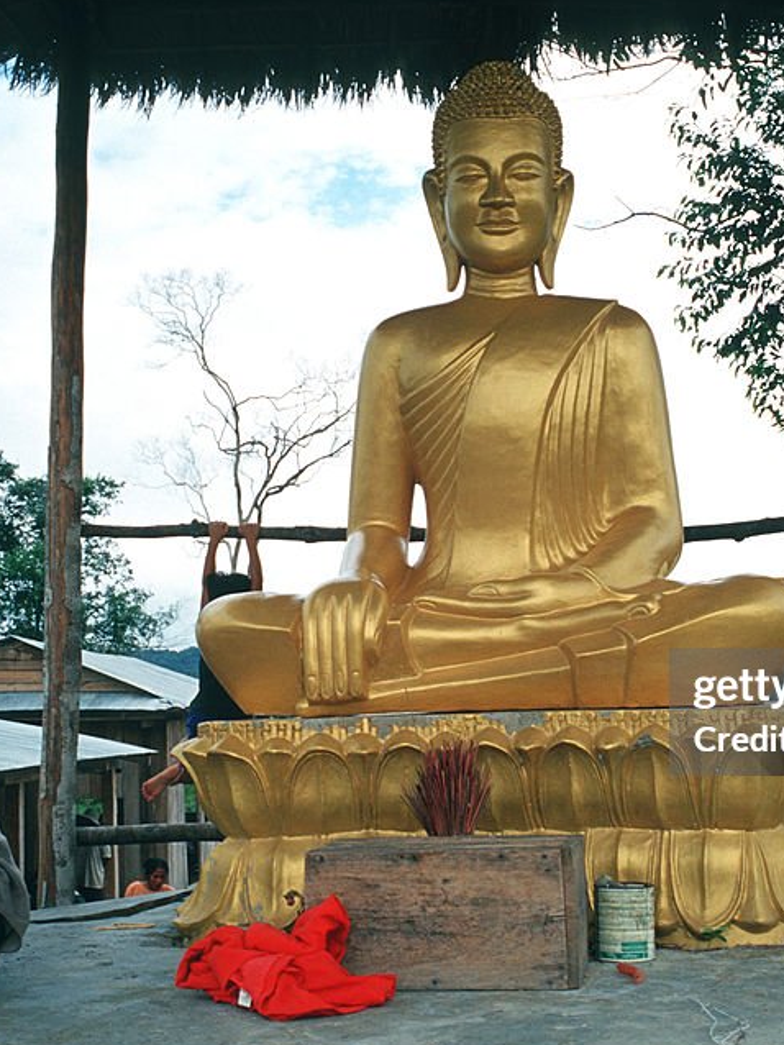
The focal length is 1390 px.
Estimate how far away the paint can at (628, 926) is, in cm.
343.8
